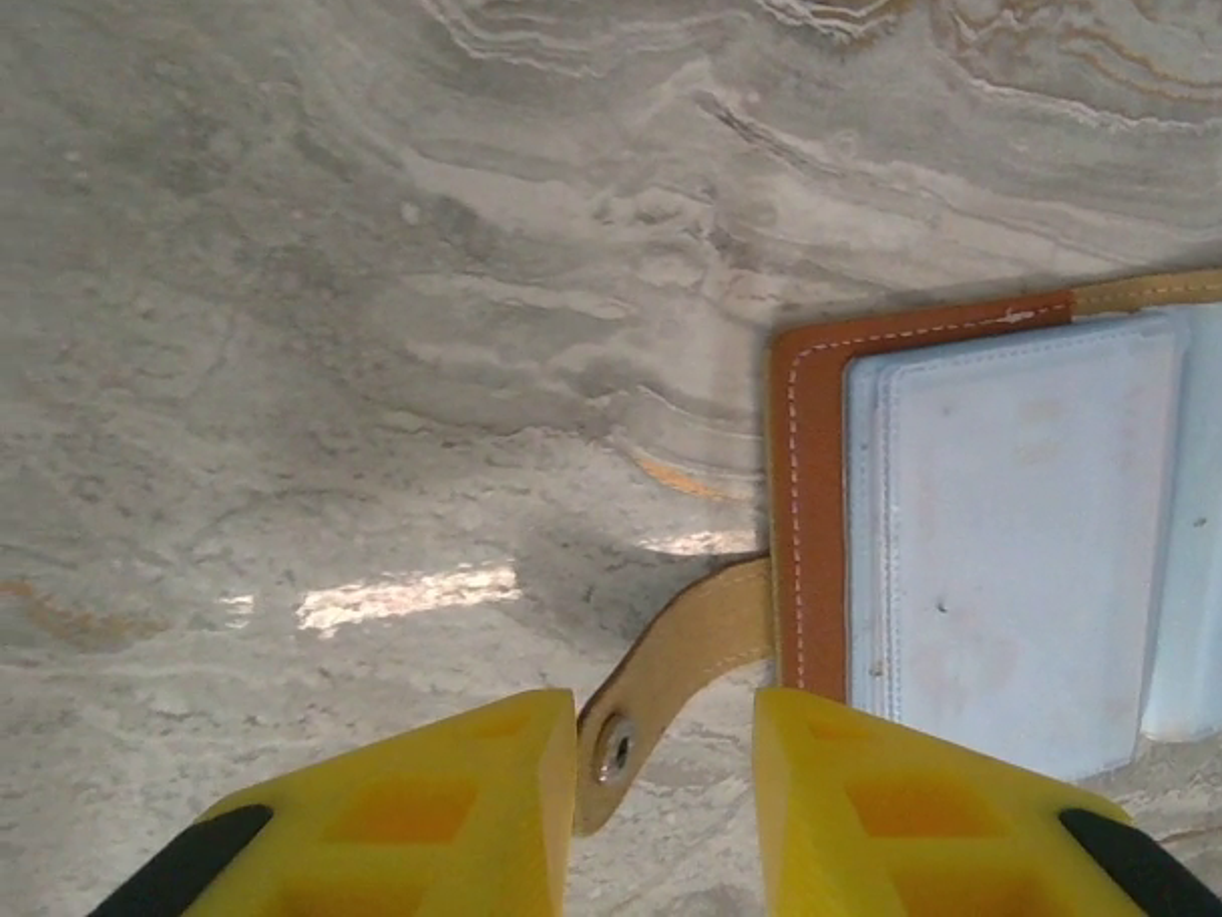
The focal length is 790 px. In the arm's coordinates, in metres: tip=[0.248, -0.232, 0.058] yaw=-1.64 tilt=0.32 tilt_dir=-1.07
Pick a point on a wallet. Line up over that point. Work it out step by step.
Wallet: pixel (1026, 564)
Spot straight below the gripper: (592, 571)
Offset right in the image ≈ 0.079 m
Offset up in the image ≈ -0.004 m
Image right, in the arm's axes = (cos(yaw), sin(yaw)) = (cos(-1.64), sin(-1.64)) = (-0.069, -0.998)
Image up, in the arm's axes = (-sin(yaw), cos(yaw)) = (0.998, -0.069)
Move = offset right × image right + offset up × image up = 0.079 × (-0.069, -0.998) + (-0.004) × (0.998, -0.069) = (-0.009, -0.079) m
Target = tip + move = (0.248, -0.232) + (-0.009, -0.079) = (0.239, -0.311) m
Length of the move = √((-0.009)² + (-0.079)²) = 0.080 m
Lined up before the move (within 0.02 m)? 0.080 ≥ 0.02, so no
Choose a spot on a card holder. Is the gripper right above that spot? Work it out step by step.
Card holder: pixel (1007, 485)
Spot straight below the gripper: (592, 571)
Offset right in the image ≈ 0.073 m
Offset up in the image ≈ 0.013 m
Image right, in the arm's axes = (cos(yaw), sin(yaw)) = (cos(-1.64), sin(-1.64)) = (-0.069, -0.998)
Image up, in the arm's axes = (-sin(yaw), cos(yaw)) = (0.998, -0.069)
Move = offset right × image right + offset up × image up = 0.073 × (-0.069, -0.998) + 0.013 × (0.998, -0.069) = (0.008, -0.074) m
Target = tip + move = (0.248, -0.232) + (0.008, -0.074) = (0.256, -0.306) m
Length of the move = √(0.008² + (-0.074)²) = 0.074 m
Lined up (within 0.02 m)? 0.074 ≥ 0.02, so no
